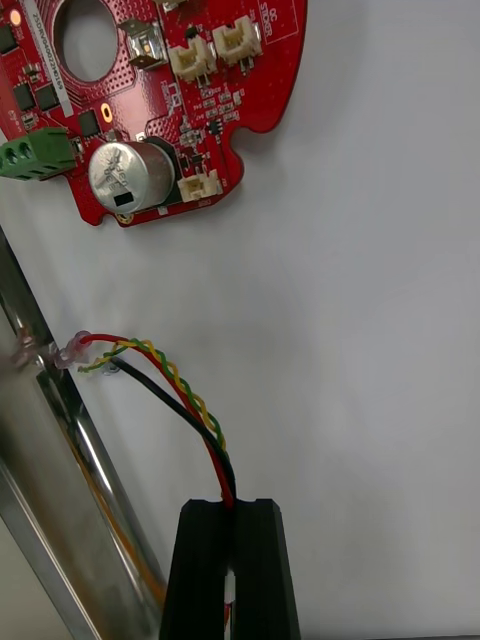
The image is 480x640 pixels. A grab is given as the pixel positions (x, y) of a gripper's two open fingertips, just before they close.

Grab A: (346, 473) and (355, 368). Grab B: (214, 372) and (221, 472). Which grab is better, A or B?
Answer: B

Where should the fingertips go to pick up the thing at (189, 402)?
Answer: [[179, 442], [207, 392]]

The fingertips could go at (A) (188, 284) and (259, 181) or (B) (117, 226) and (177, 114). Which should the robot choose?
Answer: B

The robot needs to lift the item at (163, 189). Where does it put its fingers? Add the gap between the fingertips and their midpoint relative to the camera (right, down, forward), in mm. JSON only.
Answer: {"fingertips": [[153, 91], [170, 250]], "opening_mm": 38, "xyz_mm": [-17, -36, 99]}

